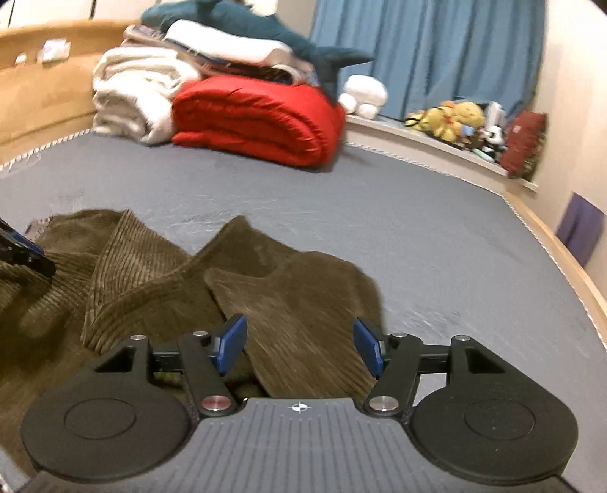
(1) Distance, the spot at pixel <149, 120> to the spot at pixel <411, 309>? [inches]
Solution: Around 41.8 in.
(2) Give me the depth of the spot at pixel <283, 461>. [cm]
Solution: Approximately 4.1 cm.
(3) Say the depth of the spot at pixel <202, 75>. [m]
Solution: Close to 0.900 m.
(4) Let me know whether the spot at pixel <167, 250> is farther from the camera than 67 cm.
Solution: no
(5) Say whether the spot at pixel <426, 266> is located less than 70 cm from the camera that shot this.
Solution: yes
